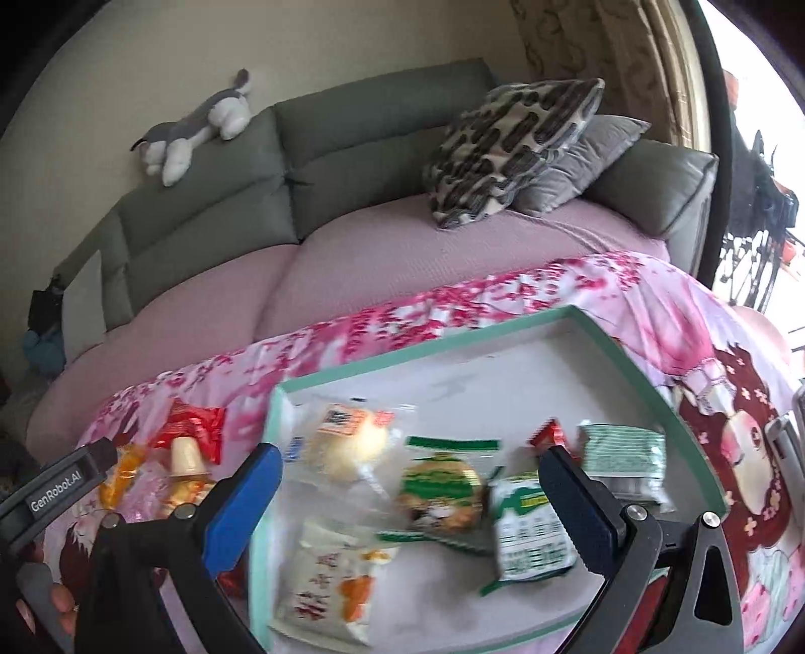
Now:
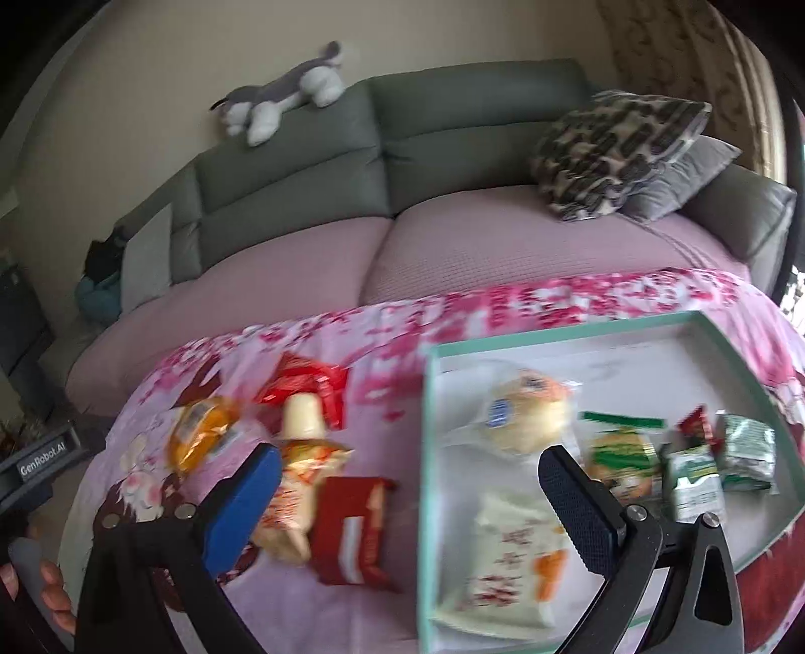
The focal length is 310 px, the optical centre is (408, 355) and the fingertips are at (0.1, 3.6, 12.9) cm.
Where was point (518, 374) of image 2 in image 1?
[327, 408]
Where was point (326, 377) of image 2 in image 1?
[200, 420]
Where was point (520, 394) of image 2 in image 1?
[319, 430]
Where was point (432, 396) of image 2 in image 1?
[272, 432]
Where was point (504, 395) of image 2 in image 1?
[305, 431]
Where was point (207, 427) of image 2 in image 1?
[122, 471]
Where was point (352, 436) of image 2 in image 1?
[225, 469]
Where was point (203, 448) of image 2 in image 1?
[121, 489]
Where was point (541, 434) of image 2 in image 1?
[336, 467]
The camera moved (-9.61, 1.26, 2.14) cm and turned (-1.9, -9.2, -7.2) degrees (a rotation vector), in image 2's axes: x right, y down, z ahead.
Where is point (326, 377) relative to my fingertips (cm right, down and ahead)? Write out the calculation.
Match in image 1: (200, 420)
Lens distortion: too large to triangulate
Depth ≈ 26.0 cm
Right of the camera ≈ -7.1 cm
Down from the camera ≈ 1.9 cm
From the fingertips = (right, down, depth) − fingertips = (-7.1, 1.9, 26.0) − (0.1, 3.6, 12.9) = (-7.2, -1.7, 13.1) cm
If I closed now, would that point be between the fingertips? no
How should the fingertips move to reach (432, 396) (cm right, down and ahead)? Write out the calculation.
Match in image 1: (272, 432)
Lens distortion: too large to triangulate
Depth ≈ 22.8 cm
Right of the camera = (x − centre x) × depth / focal length = (432 − 408) × 22.8 / 310 = 1.8 cm
Down from the camera = (y − centre y) × depth / focal length = (396 − 355) × 22.8 / 310 = 3.0 cm
From the fingertips = (right, down, depth) − fingertips = (1.8, 3.0, 22.8) − (0.1, 3.6, 12.9) = (1.7, -0.6, 9.9) cm
If I closed now, would that point be between the fingertips? no
